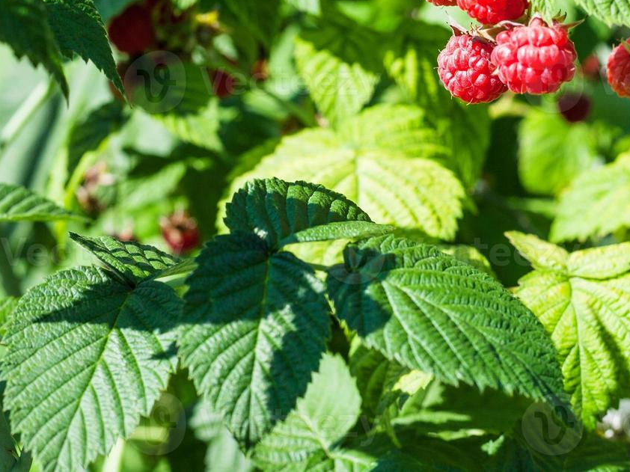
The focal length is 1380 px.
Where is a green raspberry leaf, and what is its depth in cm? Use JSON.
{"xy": [378, 167], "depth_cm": 43.0}
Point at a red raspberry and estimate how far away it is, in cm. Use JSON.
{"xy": [536, 57], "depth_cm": 31.0}
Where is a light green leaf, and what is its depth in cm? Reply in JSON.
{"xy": [260, 306], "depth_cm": 29.7}
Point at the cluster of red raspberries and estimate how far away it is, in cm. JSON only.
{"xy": [508, 31], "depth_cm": 32.6}
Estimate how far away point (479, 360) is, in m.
0.294
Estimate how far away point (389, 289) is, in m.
0.304
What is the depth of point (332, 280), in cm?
30.4
